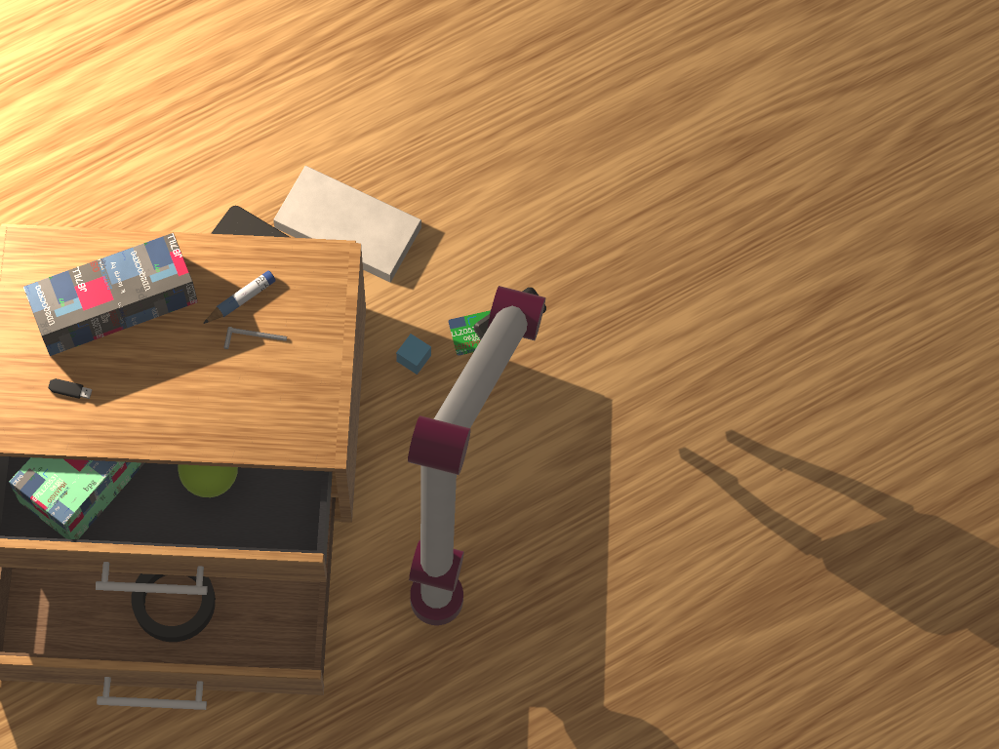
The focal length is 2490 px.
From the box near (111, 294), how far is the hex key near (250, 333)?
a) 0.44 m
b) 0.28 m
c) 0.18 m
c
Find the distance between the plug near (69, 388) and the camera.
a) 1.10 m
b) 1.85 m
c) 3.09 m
c
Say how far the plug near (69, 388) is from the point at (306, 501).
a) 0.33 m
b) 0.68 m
a
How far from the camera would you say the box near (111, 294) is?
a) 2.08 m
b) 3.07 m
b
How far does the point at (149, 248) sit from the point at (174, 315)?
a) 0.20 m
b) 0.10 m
b
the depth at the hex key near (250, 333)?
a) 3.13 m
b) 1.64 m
a
